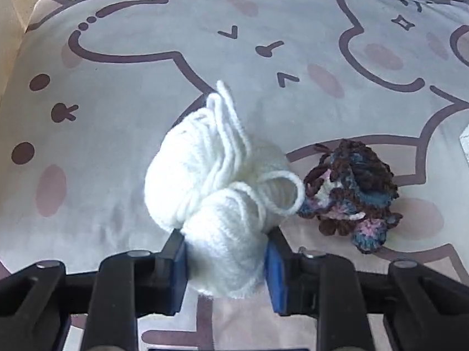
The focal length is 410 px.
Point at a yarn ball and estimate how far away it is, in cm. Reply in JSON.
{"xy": [220, 185], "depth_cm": 13.3}
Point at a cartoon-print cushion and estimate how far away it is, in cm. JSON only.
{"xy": [116, 60], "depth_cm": 42.1}
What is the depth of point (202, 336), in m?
0.274
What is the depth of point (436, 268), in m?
0.315
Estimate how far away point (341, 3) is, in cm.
50.2
